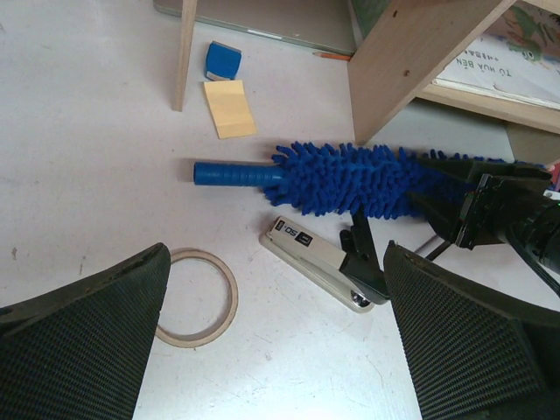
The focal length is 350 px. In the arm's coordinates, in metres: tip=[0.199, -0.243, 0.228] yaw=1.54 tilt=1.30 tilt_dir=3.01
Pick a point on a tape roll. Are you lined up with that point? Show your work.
Tape roll: pixel (187, 341)
Spot straight below the gripper: (201, 309)
Offset right in the picture ≈ -0.011 m
Offset up in the picture ≈ -0.030 m
Picture right, in the arm's axes = (cos(yaw), sin(yaw)) = (cos(1.54), sin(1.54)) = (0.031, 1.000)
Picture up, in the arm's axes = (-sin(yaw), cos(yaw)) = (-1.000, 0.031)
Move = offset right × picture right + offset up × picture up = -0.011 × (0.031, 1.000) + (-0.030) × (-1.000, 0.031) = (0.030, -0.012) m
Goal = tip + move = (0.199, -0.243) + (0.030, -0.012) = (0.229, -0.255) m
Length of the move = √(0.030² + (-0.012)²) = 0.032 m
Lined up (within 0.02 m)? 0.032 ≥ 0.02, so no
